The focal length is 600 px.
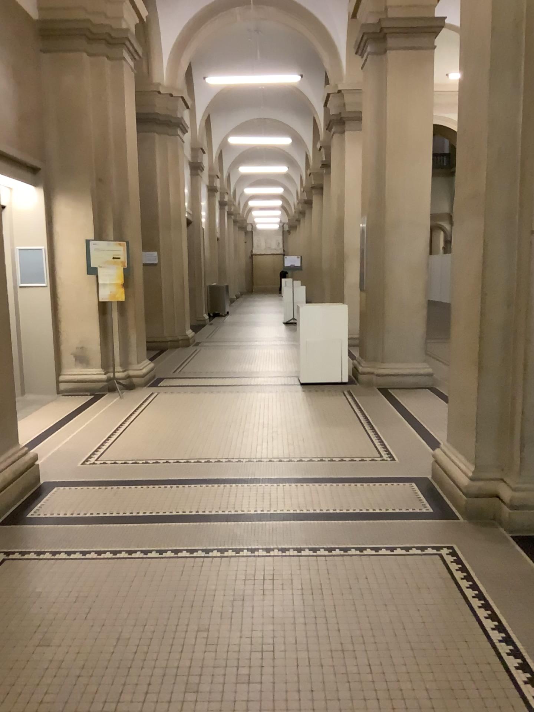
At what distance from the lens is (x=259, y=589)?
272 centimetres

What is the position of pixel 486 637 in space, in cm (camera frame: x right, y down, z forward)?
(86, 111, 233)

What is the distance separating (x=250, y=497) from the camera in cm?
381

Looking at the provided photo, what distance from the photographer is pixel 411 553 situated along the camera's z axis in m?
3.03

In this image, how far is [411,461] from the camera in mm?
4457

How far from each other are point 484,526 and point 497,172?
77.2 inches

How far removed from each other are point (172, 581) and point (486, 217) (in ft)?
8.31

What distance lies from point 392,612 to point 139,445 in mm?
2877

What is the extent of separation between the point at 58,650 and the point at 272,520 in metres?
1.45

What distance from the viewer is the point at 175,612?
100 inches

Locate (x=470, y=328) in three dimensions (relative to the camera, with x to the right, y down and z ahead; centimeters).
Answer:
(119, -15, 350)

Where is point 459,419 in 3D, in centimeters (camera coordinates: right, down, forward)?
(122, 42, 382)

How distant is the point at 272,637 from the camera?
7.75 feet

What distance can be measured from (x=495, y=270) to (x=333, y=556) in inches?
70.1

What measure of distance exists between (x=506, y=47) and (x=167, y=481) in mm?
3325

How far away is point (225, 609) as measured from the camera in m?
2.56

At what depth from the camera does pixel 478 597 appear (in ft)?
8.54

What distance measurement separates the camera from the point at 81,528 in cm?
337
